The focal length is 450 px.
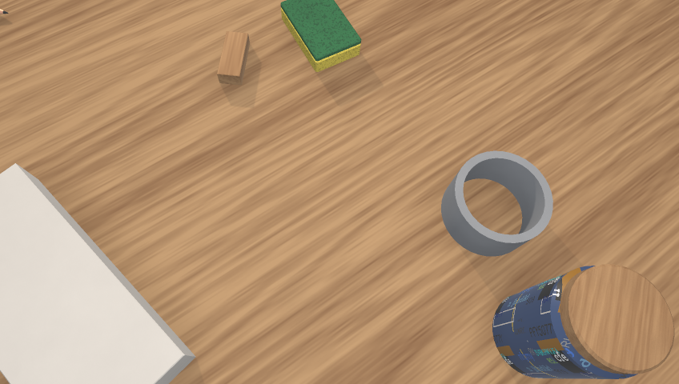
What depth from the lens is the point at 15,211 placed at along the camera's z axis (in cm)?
39.1

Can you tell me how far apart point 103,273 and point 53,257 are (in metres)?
0.046

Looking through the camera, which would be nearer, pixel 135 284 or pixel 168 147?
pixel 135 284

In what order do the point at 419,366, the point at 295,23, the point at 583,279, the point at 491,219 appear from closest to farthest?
1. the point at 583,279
2. the point at 419,366
3. the point at 491,219
4. the point at 295,23

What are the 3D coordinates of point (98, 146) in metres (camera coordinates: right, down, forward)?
(-0.248, -0.046, 0.461)

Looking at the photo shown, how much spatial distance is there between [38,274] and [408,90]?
399mm

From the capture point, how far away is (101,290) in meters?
0.370

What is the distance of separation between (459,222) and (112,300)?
30.6 cm

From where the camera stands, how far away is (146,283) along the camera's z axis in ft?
1.351

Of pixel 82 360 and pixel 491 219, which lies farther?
pixel 491 219

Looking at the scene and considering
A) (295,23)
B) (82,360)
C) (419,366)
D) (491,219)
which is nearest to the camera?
(82,360)

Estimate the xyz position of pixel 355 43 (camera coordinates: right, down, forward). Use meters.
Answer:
(0.018, -0.165, 0.499)

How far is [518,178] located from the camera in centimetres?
44.5

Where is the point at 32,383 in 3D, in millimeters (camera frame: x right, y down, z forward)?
(-233, 146, 341)

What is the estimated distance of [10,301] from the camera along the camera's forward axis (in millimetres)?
363

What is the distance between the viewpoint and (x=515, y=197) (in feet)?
1.527

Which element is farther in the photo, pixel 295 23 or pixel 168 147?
pixel 295 23

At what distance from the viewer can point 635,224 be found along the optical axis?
46.2cm

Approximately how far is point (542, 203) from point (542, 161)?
3.37 inches

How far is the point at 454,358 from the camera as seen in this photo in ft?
1.319

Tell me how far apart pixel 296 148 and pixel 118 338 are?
239mm

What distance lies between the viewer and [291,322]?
0.406 m

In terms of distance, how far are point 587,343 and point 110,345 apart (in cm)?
34.5
